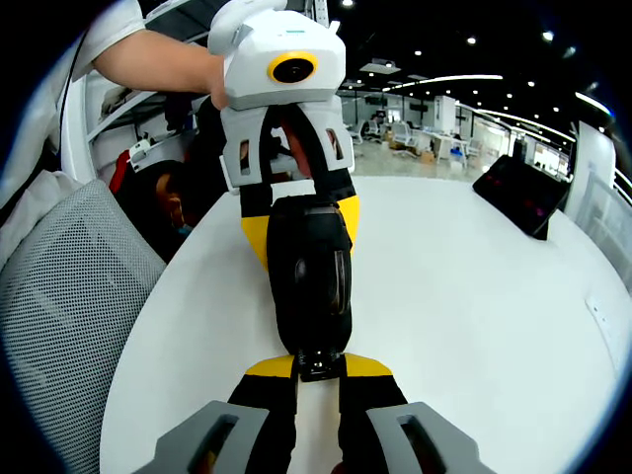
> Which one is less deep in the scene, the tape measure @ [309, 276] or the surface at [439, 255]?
The tape measure @ [309, 276].
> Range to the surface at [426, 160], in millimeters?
3449 millimeters.
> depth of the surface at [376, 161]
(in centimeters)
331 centimeters.
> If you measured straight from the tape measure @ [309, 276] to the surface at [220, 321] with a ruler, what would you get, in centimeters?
10 centimeters.
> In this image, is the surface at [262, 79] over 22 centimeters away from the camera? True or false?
False.
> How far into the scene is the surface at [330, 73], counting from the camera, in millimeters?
101 millimeters.
